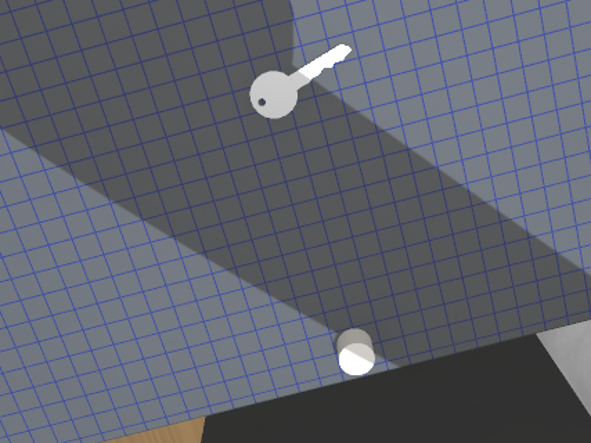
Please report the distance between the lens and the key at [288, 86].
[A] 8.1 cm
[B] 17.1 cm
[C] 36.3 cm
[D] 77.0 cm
C
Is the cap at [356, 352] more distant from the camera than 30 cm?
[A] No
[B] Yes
B
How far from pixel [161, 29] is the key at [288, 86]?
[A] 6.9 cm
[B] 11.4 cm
A
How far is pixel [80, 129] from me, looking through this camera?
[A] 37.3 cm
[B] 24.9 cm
A
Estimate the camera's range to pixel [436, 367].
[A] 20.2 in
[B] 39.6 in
B
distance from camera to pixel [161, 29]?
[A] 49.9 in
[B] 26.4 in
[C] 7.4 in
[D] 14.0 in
D
